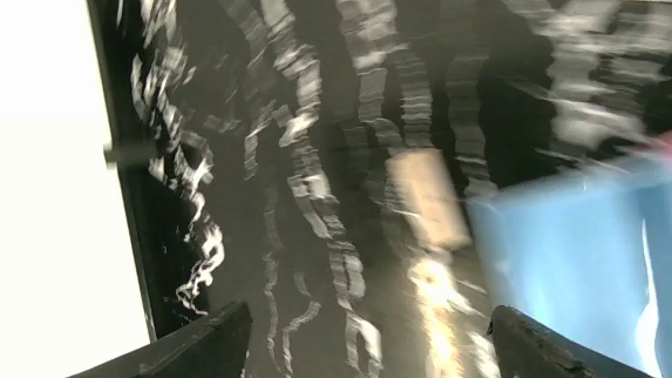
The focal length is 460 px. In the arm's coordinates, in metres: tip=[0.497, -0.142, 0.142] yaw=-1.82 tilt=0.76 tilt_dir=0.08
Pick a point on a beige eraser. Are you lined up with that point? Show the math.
Beige eraser: pixel (428, 198)
Spot straight below the gripper: (437, 257)
Error right in the picture: about -0.005 m
Error up in the picture: about 0.034 m
Picture right, in the arm's axes = (cos(yaw), sin(yaw)) = (cos(-1.82), sin(-1.82)) = (-0.247, -0.969)
Picture up, in the arm's axes = (-sin(yaw), cos(yaw)) = (0.969, -0.247)
Move = error right * picture right + error up * picture up = -0.005 * (-0.247, -0.969) + 0.034 * (0.969, -0.247) = (0.034, -0.004) m
Goal = tip + move = (0.497, -0.142) + (0.034, -0.004) = (0.531, -0.146) m
Distance to move = sqrt(0.034^2 + (-0.004)^2) = 0.034 m
Lined up (within 0.02 m)? 0.034 >= 0.02, so no
